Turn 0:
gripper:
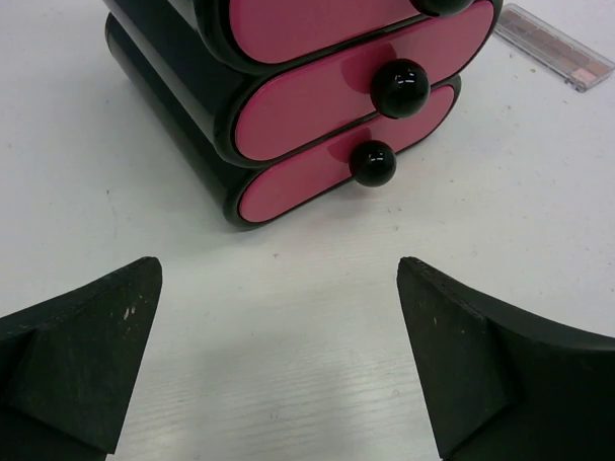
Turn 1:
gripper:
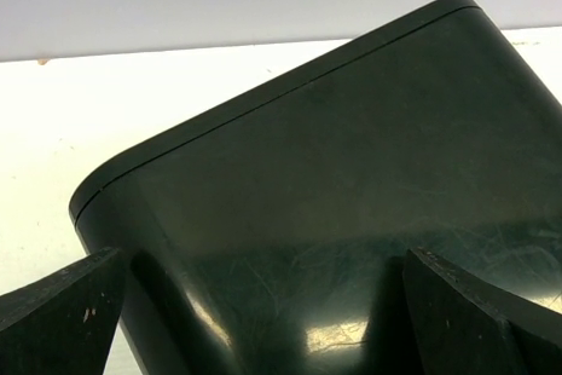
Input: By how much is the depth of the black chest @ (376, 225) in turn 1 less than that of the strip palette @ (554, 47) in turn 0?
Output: 24.5 cm
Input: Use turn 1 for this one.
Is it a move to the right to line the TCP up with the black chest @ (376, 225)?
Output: Yes
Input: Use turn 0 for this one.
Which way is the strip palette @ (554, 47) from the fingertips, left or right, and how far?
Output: Right: 27.3 cm
